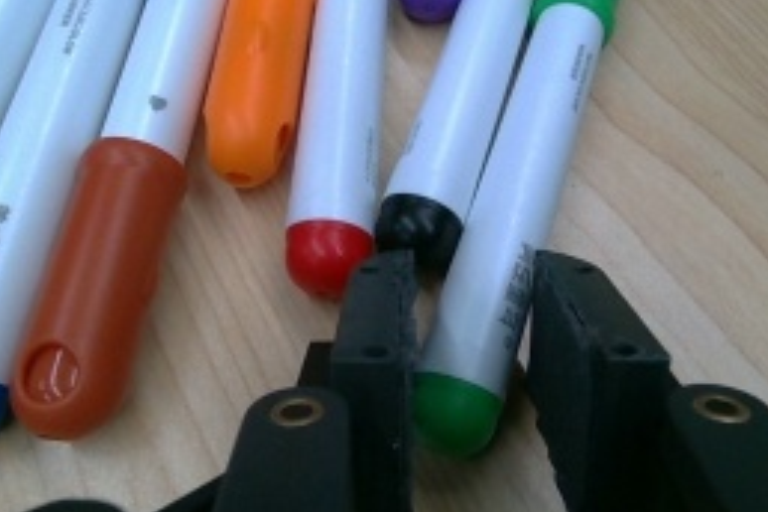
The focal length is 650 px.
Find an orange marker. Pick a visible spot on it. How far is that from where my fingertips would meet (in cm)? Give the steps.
Where the fingertips would meet: pixel (469, 297), depth ≈ 11.2 cm
Orange marker: pixel (269, 16), depth ≈ 12.0 cm
Ahead = object depth − fingertip depth = 12.0 − 11.2 = 0.8 cm
Right of the fingertips ≈ -3.7 cm
Down from the fingertips ≈ -5.2 cm
Distance = √(ahead² + right² + down²) = √(0.8² + (-3.7)² + (-5.2)²) = 6.4 cm
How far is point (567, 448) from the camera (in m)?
0.08
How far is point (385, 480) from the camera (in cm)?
7.0
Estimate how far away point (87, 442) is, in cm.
10.3
